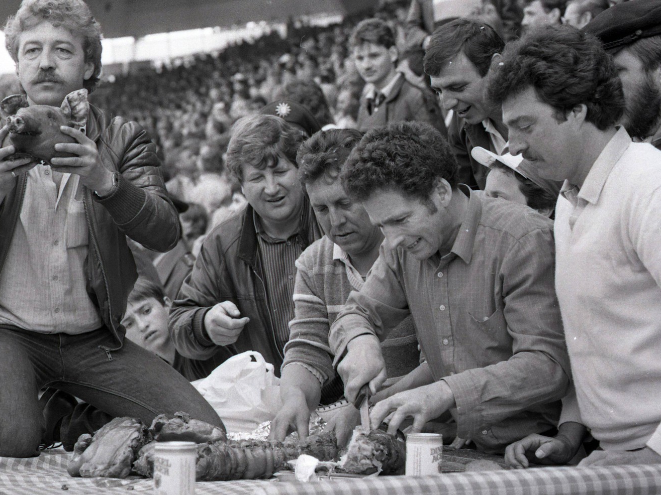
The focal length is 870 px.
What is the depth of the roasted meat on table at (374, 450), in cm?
265.8
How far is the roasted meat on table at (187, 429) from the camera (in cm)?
289.6
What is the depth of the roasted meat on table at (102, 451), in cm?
293.4
